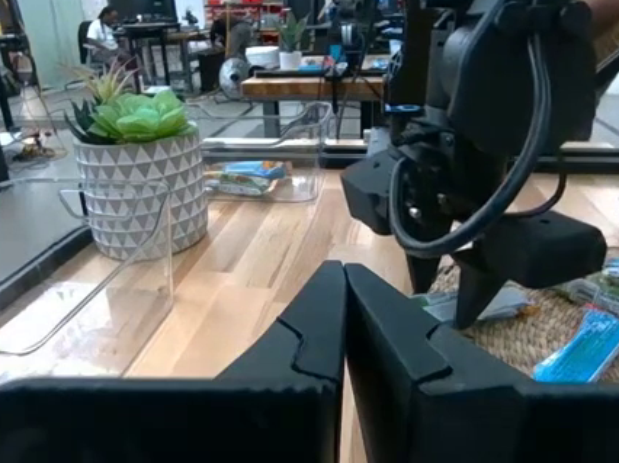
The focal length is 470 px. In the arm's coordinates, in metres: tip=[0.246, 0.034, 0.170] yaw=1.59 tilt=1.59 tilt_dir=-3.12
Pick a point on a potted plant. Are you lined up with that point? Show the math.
Potted plant: pixel (137, 138)
Spot straight below the gripper: below the image
Offset right in the image ≈ -0.180 m
Offset up in the image ≈ 0.360 m
Image right, in the arm's axes = (cos(yaw), sin(yaw)) = (cos(1.59), sin(1.59)) = (-0.019, 1.000)
Image up, in the arm's axes = (-sin(yaw), cos(yaw)) = (-1.000, -0.019)
Move = offset right × image right + offset up × image up = -0.180 × (-0.019, 1.000) + 0.360 × (-1.000, -0.019) = (-0.357, -0.187) m
New position = tip + move = (0.246, 0.034) + (-0.357, -0.187) = (-0.111, -0.153) m
Length of the move = √((-0.357)² + (-0.187)²) = 0.403 m
Lined up (within 0.02 m)? 0.403 ≥ 0.02, so no
